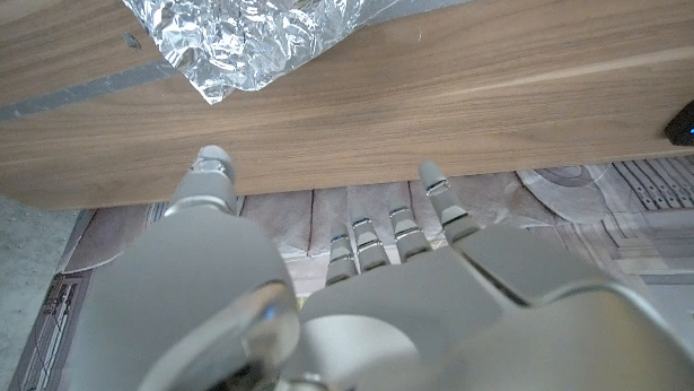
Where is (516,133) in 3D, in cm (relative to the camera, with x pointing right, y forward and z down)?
(22.7, 34.2, -7.5)

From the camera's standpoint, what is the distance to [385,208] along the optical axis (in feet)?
1.431

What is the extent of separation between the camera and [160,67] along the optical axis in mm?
276

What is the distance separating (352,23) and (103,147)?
0.440m

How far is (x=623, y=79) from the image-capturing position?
0.271m

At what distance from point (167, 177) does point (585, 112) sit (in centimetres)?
65.1

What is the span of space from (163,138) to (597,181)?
0.654 meters

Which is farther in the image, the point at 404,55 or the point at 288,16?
the point at 404,55

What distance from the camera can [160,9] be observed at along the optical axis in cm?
21.7

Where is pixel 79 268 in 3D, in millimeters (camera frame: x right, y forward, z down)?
(-597, 550, 150)

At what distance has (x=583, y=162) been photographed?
39.3 centimetres

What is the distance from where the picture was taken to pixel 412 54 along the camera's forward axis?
0.254 m

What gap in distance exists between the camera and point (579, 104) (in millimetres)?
299

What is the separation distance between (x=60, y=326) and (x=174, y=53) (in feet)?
2.042

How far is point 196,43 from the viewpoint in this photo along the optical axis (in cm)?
23.8

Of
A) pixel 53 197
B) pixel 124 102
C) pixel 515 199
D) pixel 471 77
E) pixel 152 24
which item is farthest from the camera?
pixel 53 197

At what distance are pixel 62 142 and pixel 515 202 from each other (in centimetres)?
71.1

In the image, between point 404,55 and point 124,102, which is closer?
point 404,55

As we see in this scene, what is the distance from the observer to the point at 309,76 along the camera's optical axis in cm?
27.9

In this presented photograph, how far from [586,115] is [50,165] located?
84.3cm

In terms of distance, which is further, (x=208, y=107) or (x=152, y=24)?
(x=208, y=107)

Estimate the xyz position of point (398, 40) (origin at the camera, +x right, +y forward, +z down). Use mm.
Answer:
(49, 243, -134)

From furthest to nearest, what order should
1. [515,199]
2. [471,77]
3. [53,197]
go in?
[53,197]
[515,199]
[471,77]
